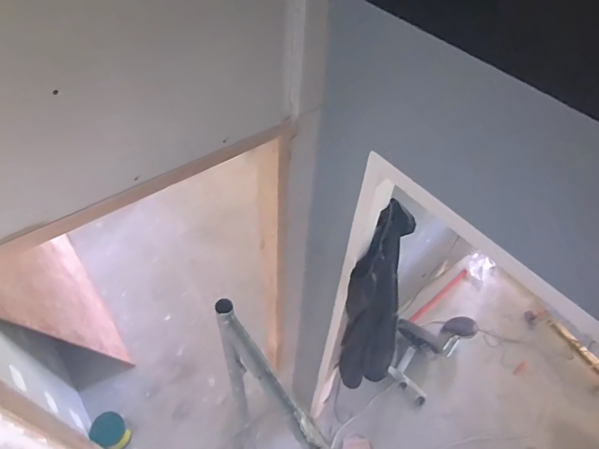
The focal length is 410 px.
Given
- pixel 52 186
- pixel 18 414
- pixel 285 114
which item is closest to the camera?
pixel 52 186

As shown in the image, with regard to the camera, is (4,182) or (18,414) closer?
(4,182)

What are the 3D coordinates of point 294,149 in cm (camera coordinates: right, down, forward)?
(-1.3, -18.4, 99.6)

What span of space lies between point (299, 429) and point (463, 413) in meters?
1.97

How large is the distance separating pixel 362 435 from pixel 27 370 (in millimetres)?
1672

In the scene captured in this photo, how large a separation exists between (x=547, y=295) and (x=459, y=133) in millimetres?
323

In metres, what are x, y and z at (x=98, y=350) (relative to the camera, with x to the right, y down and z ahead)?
(-1.125, 0.705, 2.283)

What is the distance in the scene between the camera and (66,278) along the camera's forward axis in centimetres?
239.2

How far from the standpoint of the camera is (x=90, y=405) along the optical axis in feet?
7.45

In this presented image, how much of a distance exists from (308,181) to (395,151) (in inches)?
10.57

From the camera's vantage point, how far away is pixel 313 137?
3.265ft

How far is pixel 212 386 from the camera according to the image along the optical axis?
2.51 metres

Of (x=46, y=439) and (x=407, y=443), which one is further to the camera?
(x=407, y=443)

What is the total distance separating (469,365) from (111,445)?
2.04m

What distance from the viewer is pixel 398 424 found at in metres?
2.31

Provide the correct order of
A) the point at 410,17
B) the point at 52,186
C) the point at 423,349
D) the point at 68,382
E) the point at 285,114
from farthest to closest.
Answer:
1. the point at 423,349
2. the point at 68,382
3. the point at 285,114
4. the point at 52,186
5. the point at 410,17

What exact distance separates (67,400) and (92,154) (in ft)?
5.92

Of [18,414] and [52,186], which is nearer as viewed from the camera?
[52,186]

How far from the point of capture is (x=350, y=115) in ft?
3.02

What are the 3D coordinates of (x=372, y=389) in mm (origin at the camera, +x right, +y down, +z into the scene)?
(421, 958, 2366)

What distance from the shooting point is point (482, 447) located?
2285 millimetres

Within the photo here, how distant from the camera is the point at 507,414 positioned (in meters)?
2.27

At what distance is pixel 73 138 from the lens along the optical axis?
0.74 m
